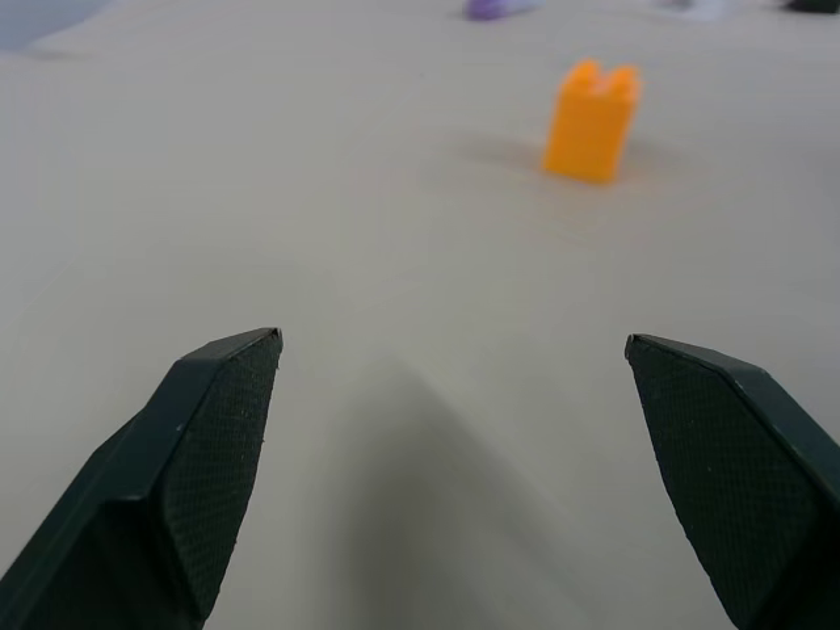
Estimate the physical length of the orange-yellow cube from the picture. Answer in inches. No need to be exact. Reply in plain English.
At its longest, the orange-yellow cube measures roughly 2 inches.
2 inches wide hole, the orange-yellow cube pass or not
Yes.
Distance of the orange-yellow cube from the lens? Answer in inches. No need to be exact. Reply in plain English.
The estimated depth of the orange-yellow cube from the camera is 9 inches.
